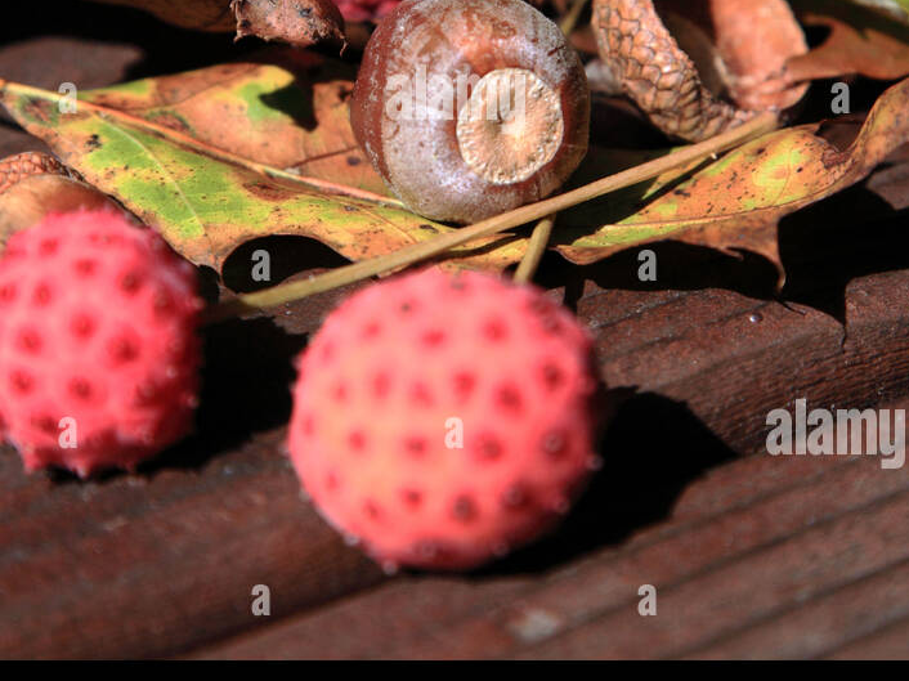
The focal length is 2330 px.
the leaf stem at (x=488, y=228) measured length - 44 millimeters
width of the bumpy red fruit at (x=444, y=417) - 21 millimeters
spatial distance the leaf stem at (x=488, y=228) to the bumpy red fruit at (x=444, y=417) - 24 millimeters
